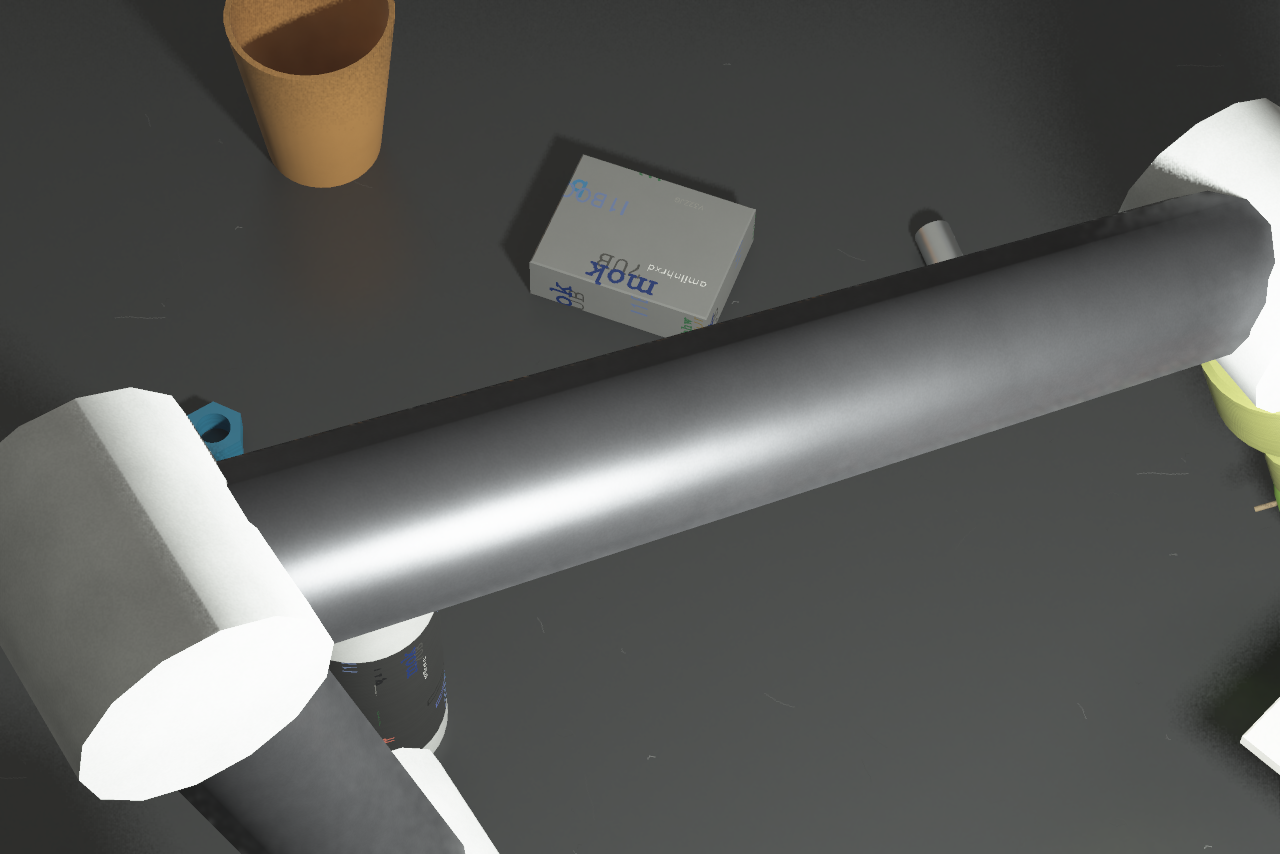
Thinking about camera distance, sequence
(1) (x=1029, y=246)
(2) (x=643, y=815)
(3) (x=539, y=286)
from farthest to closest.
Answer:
(3) (x=539, y=286) > (2) (x=643, y=815) > (1) (x=1029, y=246)

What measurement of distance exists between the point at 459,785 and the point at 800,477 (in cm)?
45.3

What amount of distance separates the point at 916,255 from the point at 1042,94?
0.123m

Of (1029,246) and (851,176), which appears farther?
(851,176)

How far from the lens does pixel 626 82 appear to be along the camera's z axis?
1.564 metres

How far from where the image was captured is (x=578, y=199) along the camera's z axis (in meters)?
1.490

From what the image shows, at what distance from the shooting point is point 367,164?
5.009ft

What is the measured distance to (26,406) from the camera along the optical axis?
4.776 ft

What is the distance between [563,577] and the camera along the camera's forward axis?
1.412 m

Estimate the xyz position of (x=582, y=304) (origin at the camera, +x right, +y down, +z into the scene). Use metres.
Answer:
(-0.028, -0.060, 1.485)

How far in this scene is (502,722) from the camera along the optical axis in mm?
1372

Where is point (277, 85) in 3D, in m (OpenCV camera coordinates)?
(-0.172, -0.162, 1.441)

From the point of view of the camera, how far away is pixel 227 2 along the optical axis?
1.456 m

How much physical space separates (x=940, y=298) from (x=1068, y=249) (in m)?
0.062

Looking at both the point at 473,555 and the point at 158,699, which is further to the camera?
the point at 473,555

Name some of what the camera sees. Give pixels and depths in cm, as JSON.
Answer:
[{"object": "box", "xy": [641, 249], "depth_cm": 147.5}]

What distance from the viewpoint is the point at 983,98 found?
1563 millimetres

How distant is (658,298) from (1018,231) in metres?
0.193
